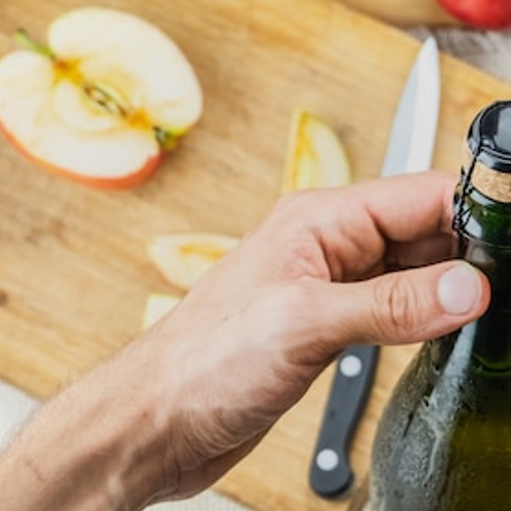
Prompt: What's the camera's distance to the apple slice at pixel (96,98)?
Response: 94.6 cm

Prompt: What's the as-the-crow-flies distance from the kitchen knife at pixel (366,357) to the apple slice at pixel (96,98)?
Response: 18.5 cm

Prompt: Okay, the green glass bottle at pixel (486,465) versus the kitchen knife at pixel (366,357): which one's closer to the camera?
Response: the green glass bottle

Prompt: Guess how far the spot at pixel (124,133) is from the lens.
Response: 92.9 cm

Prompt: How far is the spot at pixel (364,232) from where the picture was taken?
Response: 75.0 cm

